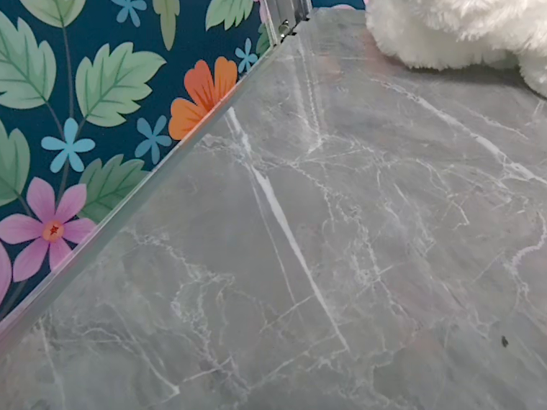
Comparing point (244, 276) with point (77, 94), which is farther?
point (77, 94)

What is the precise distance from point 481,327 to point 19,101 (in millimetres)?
279

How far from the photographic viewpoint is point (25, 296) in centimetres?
33.2

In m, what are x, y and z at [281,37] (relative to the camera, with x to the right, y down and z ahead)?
(0.011, -0.149, 0.469)

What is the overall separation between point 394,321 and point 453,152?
110 mm

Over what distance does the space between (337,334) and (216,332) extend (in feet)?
0.180

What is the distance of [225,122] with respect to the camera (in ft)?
1.250

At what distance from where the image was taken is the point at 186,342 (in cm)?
23.5

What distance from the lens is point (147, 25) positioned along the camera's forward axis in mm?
375

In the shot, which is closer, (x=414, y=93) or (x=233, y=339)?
(x=233, y=339)

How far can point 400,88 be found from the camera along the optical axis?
34.2 centimetres

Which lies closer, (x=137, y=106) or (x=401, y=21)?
(x=401, y=21)

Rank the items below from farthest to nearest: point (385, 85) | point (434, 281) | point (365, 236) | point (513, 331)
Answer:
1. point (385, 85)
2. point (365, 236)
3. point (434, 281)
4. point (513, 331)

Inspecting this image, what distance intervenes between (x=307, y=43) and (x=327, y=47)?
0.024 metres

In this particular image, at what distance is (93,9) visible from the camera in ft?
1.144

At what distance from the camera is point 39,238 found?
0.336 meters

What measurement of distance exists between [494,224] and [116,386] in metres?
0.181

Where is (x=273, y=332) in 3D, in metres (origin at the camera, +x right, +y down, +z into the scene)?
(0.002, 0.052, 0.222)

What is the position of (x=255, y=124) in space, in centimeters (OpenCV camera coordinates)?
(-0.9, -5.5, 36.5)

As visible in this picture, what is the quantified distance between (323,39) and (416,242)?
272 mm

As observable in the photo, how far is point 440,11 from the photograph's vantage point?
268 millimetres

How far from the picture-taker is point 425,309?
205 millimetres

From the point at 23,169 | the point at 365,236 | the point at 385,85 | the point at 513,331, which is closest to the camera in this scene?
the point at 513,331
